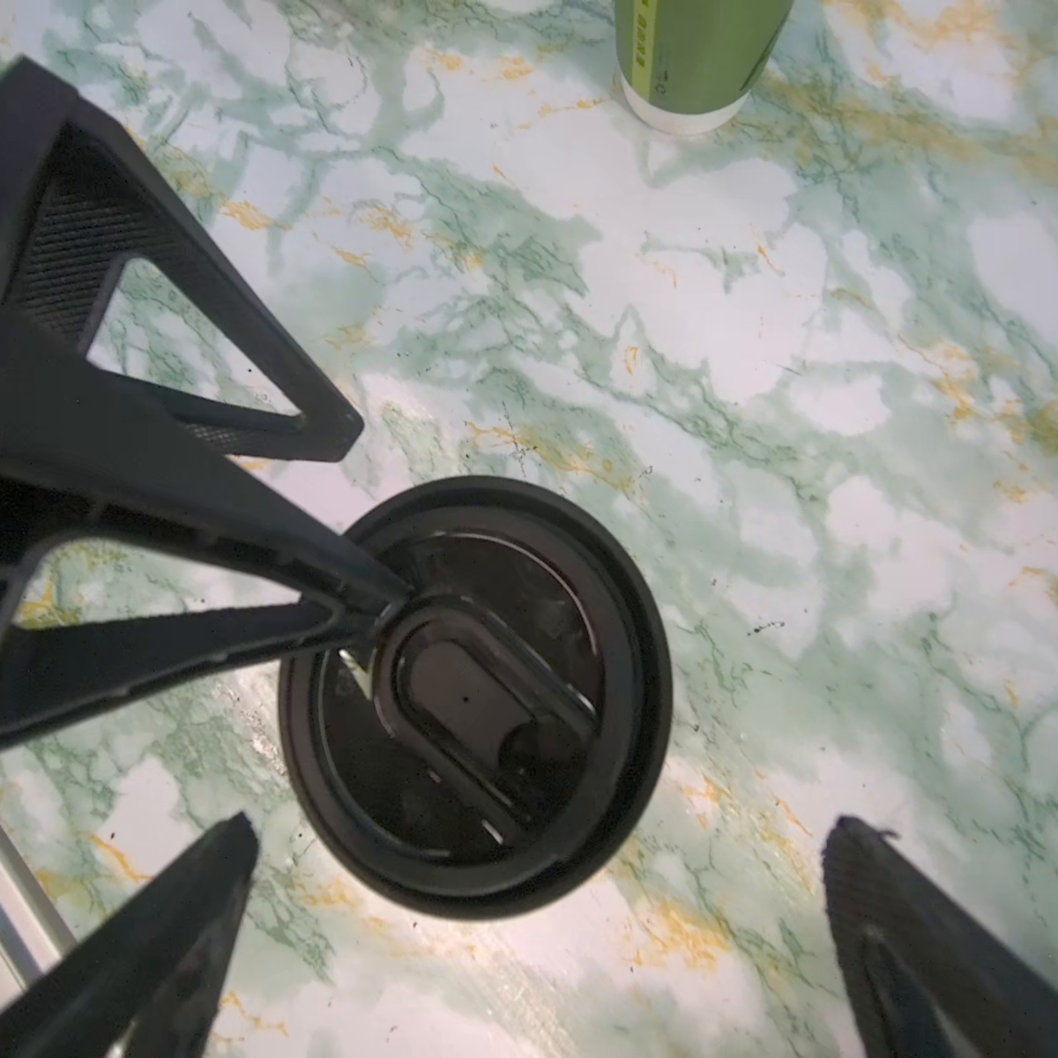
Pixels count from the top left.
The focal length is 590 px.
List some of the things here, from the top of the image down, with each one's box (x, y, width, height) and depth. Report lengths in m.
green paper cup: [615, 0, 177, 135], 0.232 m
black round lid cup: [279, 478, 393, 440], 0.119 m

